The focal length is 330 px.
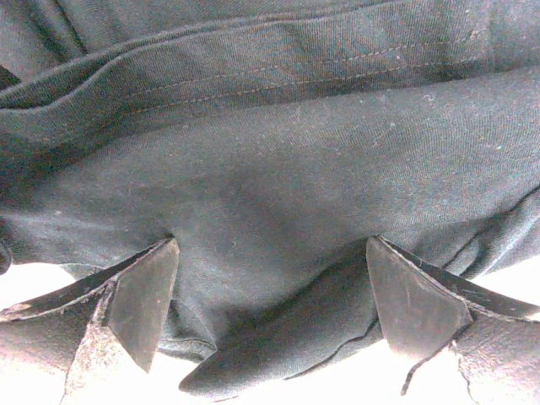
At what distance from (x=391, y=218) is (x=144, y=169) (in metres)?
0.096

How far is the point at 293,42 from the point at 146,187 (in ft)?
0.236

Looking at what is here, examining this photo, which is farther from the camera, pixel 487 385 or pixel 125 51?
pixel 125 51

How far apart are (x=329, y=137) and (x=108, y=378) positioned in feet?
0.320

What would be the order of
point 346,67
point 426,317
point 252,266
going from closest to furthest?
point 426,317 → point 346,67 → point 252,266

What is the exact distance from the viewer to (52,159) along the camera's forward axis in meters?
0.122

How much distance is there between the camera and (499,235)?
0.138 m

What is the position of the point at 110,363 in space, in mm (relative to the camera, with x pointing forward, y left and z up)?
(88, 44, -43)

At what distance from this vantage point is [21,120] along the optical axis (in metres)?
0.107

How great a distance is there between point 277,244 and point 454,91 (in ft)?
0.281

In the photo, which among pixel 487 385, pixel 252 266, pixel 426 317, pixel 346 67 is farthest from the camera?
pixel 252 266

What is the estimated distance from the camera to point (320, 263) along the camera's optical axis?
5.79 inches

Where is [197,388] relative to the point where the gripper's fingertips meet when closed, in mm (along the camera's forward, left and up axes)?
(8, 35, -70)

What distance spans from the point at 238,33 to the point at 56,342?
9.7cm

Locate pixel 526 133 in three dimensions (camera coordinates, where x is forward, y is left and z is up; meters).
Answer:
(0.113, -0.087, 0.024)

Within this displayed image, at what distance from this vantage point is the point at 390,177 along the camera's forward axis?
120mm

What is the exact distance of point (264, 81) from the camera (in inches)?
4.58

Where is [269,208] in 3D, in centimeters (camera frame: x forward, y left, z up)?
(13.1, 0.2, -0.2)

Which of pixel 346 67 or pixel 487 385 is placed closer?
pixel 487 385

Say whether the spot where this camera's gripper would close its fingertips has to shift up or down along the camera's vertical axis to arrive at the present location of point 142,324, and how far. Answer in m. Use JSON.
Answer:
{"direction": "down", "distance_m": 0.021}

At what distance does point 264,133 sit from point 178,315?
10.8cm

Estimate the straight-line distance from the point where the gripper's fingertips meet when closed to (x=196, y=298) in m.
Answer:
0.045

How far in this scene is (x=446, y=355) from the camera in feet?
0.262

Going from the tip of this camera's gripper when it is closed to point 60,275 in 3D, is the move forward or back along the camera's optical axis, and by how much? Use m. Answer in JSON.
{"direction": "forward", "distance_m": 0.029}

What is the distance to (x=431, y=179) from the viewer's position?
12.2cm

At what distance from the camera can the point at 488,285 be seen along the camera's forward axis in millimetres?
158
